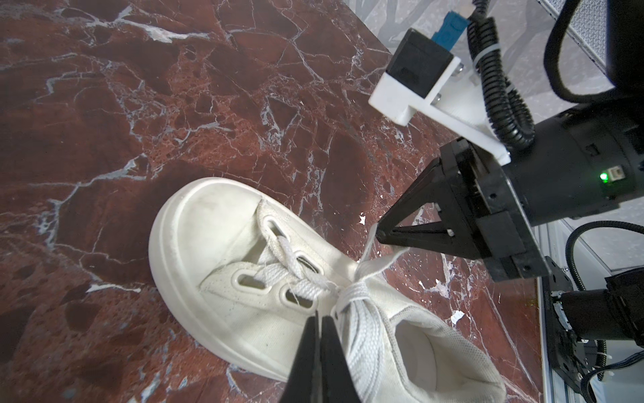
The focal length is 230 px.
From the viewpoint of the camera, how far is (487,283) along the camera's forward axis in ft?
1.07

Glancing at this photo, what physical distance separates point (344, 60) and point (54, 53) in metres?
0.36

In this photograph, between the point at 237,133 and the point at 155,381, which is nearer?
the point at 155,381

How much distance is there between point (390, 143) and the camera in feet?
1.19

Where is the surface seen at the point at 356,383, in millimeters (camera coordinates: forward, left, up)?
(110, -17, -83)

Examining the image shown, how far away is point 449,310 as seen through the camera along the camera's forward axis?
271mm

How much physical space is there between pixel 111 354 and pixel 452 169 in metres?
0.24

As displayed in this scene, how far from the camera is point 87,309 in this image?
5.39 inches

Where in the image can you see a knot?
(351, 291)

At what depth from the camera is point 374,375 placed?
0.11 m

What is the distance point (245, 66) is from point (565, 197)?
0.32m

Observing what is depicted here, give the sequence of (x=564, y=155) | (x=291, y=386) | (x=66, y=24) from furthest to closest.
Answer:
1. (x=66, y=24)
2. (x=564, y=155)
3. (x=291, y=386)

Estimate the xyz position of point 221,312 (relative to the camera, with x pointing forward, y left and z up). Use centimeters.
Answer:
(13.1, 5.8, -6.1)

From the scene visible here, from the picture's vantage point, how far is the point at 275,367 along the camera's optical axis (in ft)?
0.43

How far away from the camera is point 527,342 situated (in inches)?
12.33

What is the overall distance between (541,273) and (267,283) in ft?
0.51

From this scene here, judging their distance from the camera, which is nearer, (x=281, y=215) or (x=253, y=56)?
(x=281, y=215)

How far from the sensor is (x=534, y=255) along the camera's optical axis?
0.12 m
